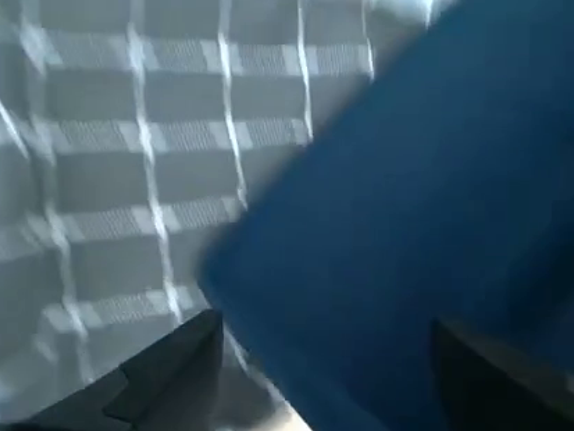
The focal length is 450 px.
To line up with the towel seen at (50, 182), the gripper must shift left.
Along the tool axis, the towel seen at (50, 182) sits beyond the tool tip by 3 in.
